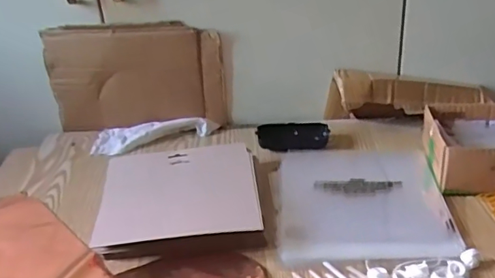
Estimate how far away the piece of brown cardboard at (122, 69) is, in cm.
81.3
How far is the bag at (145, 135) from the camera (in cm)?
81.6
